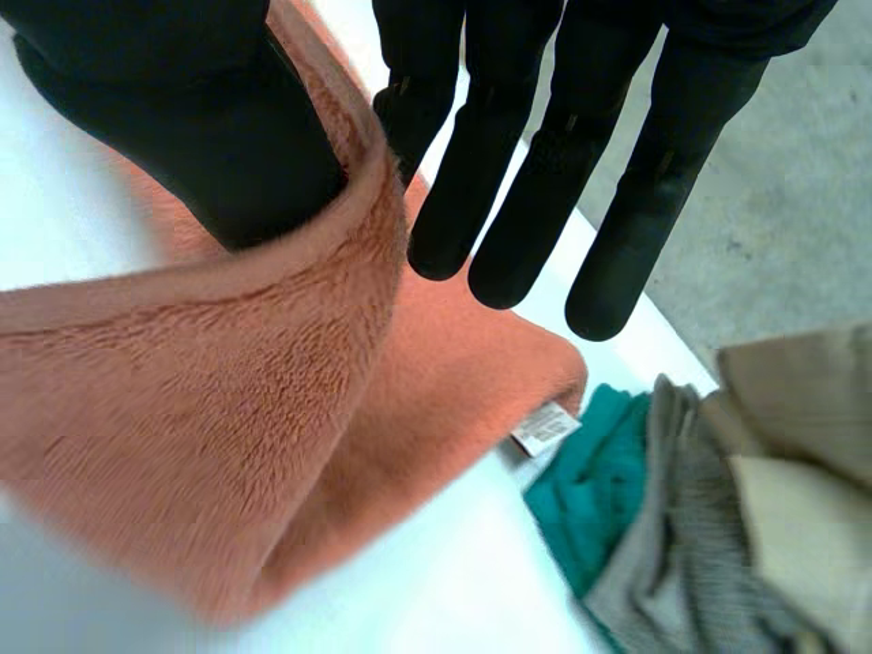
Measured across, the green cloth comes to 5.6 cm.
In camera coordinates, the green cloth has a depth of 28.6 cm.
